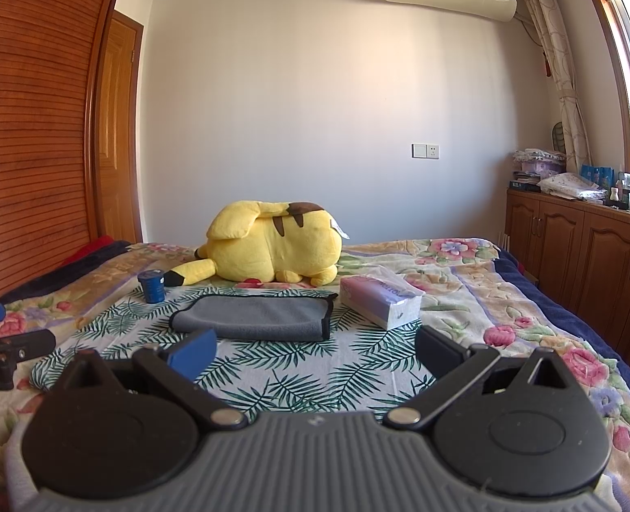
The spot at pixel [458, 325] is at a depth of fifty-five centimetres.
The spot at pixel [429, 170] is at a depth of one hundred sixty-six centimetres.
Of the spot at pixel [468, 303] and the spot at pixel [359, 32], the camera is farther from the spot at pixel [359, 32].
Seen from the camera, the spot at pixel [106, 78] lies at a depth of one hundred thirty-two centimetres.
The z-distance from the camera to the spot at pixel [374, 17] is one hundred forty-two centimetres.
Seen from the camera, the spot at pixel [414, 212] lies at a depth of one hundred seventy-five centimetres.
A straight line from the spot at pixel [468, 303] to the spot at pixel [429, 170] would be one hundred twenty-four centimetres long.
